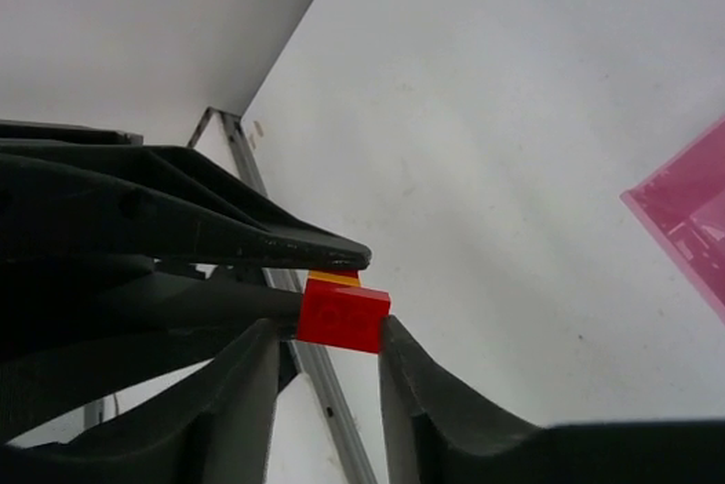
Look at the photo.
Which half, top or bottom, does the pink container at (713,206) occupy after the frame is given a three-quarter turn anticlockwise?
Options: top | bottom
bottom
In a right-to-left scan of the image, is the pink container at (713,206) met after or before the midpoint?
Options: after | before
before
